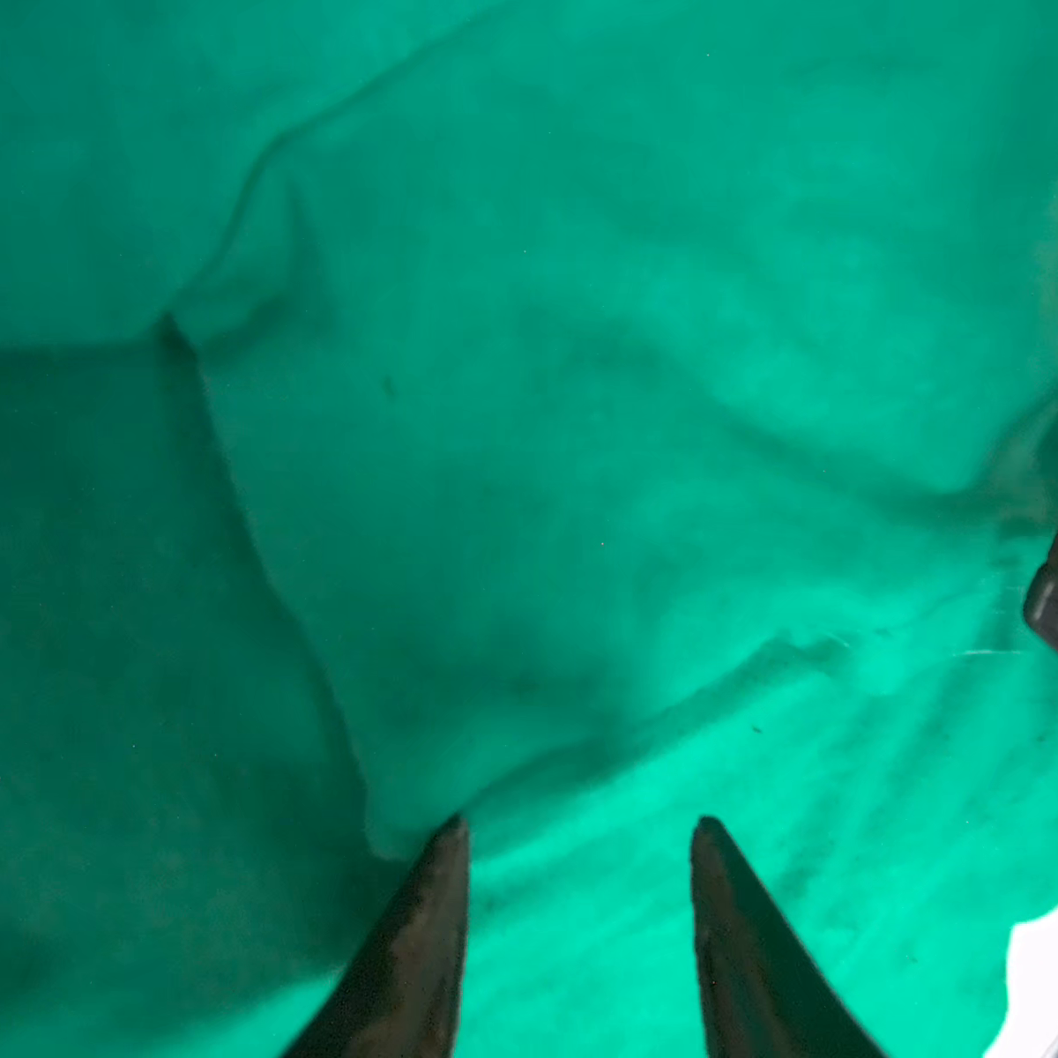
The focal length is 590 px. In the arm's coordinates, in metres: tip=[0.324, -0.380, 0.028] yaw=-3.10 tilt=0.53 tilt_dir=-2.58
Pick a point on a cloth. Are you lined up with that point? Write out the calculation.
Cloth: at (396, 413)
Spot straight below the gripper: (544, 819)
Error right in the picture: about -0.021 m
Error up in the picture: about 0.066 m
Picture right, in the arm's axes = (cos(yaw), sin(yaw)) = (cos(-3.10), sin(-3.10)) = (-0.999, -0.042)
Picture up, in the arm's axes = (-sin(yaw), cos(yaw)) = (0.042, -0.999)
Move = error right * picture right + error up * picture up = -0.021 * (-0.999, -0.042) + 0.066 * (0.042, -0.999) = (0.024, -0.065) m
Goal = tip + move = (0.324, -0.380) + (0.024, -0.065) = (0.348, -0.445) m
Distance to move = sqrt(0.024^2 + (-0.065)^2) = 0.069 m
Lined up (within 0.02 m)? 0.069 >= 0.02, so no
